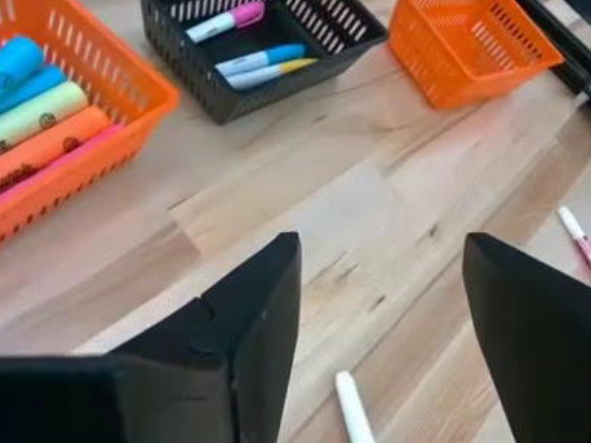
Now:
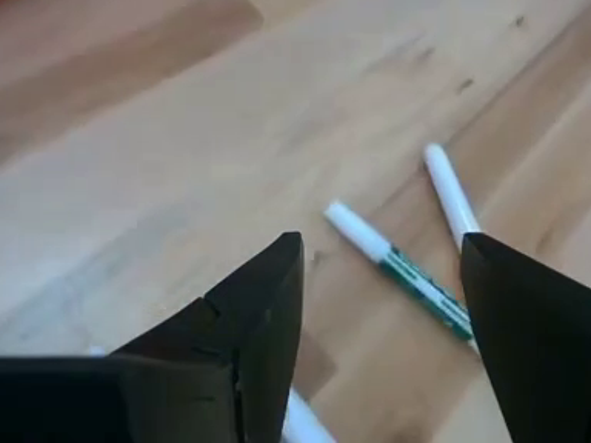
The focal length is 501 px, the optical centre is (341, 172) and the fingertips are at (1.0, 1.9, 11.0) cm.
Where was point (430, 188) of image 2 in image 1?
[338, 413]
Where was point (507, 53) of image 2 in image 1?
[419, 265]
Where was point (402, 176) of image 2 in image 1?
[316, 401]
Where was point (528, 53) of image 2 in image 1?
[439, 262]
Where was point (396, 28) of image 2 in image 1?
[320, 251]
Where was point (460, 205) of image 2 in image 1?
[362, 431]
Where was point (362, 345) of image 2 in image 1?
out of view
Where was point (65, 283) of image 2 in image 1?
out of view
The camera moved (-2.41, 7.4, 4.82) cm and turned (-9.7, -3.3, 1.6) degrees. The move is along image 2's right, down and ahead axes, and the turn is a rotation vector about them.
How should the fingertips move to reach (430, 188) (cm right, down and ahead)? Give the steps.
Match in image 1: (338, 413)
Lens distortion: small
Without the rotation = (338, 413) rotated by (9.7, 3.3, -1.6) degrees = (371, 315)
Disparity in y = 315 - 188 = 127 px
Pixels from centre = 315 - 172 = 143 px
Depth = (focal length * move down - pixels from centre * move ahead) / disparity = (501 * 7.4 - 143 * 4.82) / 127 = (3707.4 - 689.26) / 127 = 3018.14 / 127 = 23.8 cm
Right of the camera = (x - centre x) * depth / focal length = (430 - 341) * 23.8 / 501 = 4.2 cm
Down from the camera = (y - centre y) * depth / focal length = (188 - 172) * 23.8 / 501 = 0.8 cm
Offset = (right, down, depth) - fingertips = (4.2, 0.8, 23.8) - (1.0, 1.9, 11.0) = (3.2, -1.1, 12.8) cm
Between the fingers? no
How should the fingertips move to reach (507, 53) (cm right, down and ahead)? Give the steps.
Match in image 1: (419, 265)
Lens distortion: small
Without the rotation = (419, 265) rotated by (9.7, 3.3, -1.6) degrees = (449, 177)
Disparity in y = 177 - 53 = 124 px
Pixels from centre = 177 - 172 = 5 px
Depth = (focal length * move down - pixels from centre * move ahead) / disparity = (501 * 7.4 - 5 * 4.82) / 124 = (3707.4 - 24.1) / 124 = 3683.3 / 124 = 29.7 cm
Right of the camera = (x - centre x) * depth / focal length = (507 - 341) * 29.7 / 501 = 9.8 cm
Down from the camera = (y - centre y) * depth / focal length = (53 - 172) * 29.7 / 501 = -7.1 cm
Offset = (right, down, depth) - fingertips = (9.8, -7.1, 29.7) - (1.0, 1.9, 11.0) = (8.8, -9.0, 18.7) cm
Between the fingers? no
